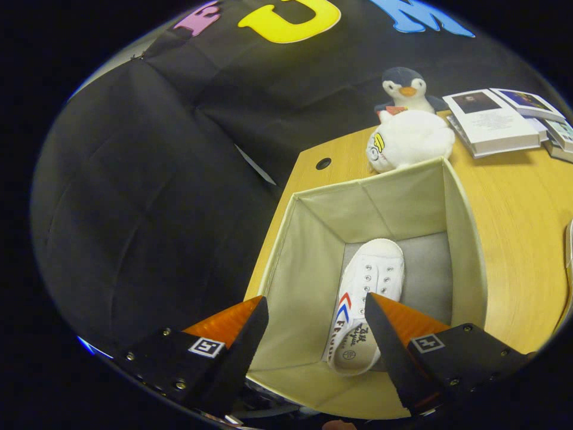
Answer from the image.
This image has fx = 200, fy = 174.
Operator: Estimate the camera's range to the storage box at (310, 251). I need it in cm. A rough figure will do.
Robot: Approx. 27 centimetres
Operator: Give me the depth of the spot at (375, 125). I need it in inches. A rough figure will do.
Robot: Approx. 24 inches
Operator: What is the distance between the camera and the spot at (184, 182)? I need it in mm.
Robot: Approx. 761 millimetres
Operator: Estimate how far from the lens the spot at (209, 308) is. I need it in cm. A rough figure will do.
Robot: Approx. 77 centimetres
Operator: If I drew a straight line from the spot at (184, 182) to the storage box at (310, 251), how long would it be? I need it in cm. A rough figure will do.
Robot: Approx. 72 centimetres
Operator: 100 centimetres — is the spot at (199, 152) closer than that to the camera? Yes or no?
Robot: Yes
